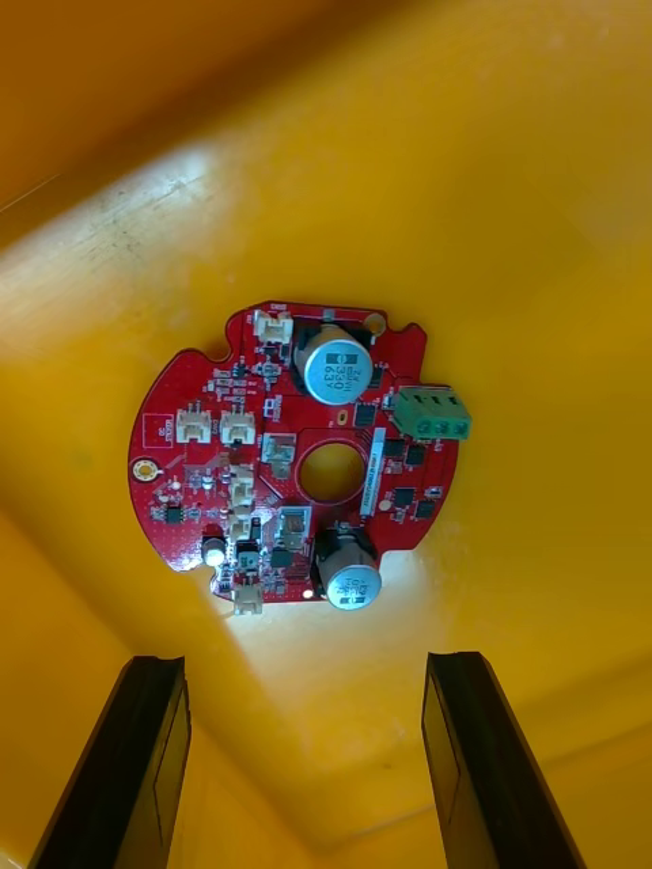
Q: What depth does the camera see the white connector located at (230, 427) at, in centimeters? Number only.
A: 12.9
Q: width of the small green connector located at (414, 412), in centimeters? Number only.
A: 1.9
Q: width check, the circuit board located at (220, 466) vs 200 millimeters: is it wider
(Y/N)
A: N
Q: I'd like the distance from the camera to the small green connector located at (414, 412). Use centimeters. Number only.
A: 13.4
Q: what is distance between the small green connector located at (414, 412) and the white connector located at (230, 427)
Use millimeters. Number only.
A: 46
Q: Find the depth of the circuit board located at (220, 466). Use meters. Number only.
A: 0.139
